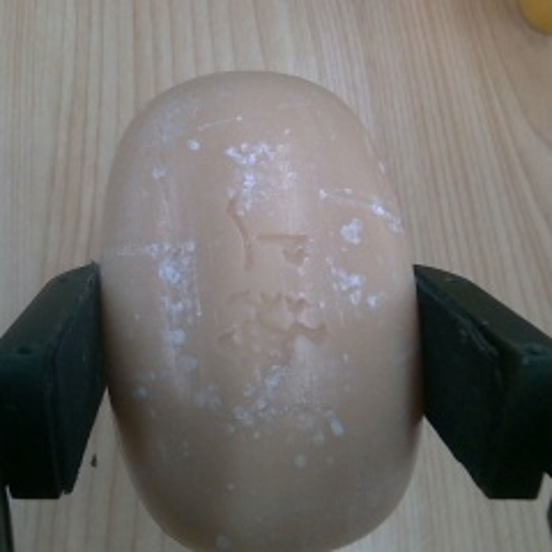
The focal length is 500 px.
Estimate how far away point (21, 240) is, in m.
0.153
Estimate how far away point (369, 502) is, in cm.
7.0
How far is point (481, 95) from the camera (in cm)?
17.5
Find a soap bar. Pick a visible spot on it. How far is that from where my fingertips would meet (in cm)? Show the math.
Where the fingertips would meet: at (254, 304), depth ~ 11.2 cm
Soap bar: at (258, 288), depth ~ 6.9 cm
Ahead = object depth - fingertip depth = 6.9 - 11.2 = -4.3 cm
Right of the fingertips ~ -0.3 cm
Down from the fingertips ~ -0.5 cm
Total distance = sqrt(ahead**2 + right**2 + down**2) = sqrt((-4.3)**2 + (-0.3)**2 + (-0.5)**2) = 4.3 cm
